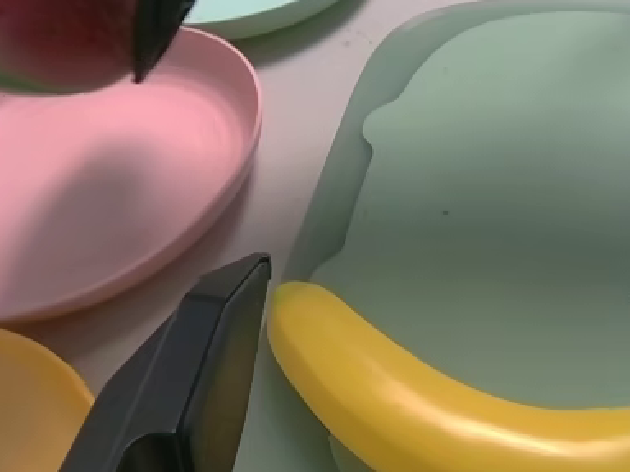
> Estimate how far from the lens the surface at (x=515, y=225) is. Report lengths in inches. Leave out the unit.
10.5
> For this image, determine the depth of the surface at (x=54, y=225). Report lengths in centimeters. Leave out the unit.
33.0
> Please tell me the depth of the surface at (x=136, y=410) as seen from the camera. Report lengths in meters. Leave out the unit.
0.083
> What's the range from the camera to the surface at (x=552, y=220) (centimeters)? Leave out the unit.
26.4
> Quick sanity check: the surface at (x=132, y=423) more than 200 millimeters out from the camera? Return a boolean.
False
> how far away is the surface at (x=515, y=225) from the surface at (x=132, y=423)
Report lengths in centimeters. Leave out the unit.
21.5
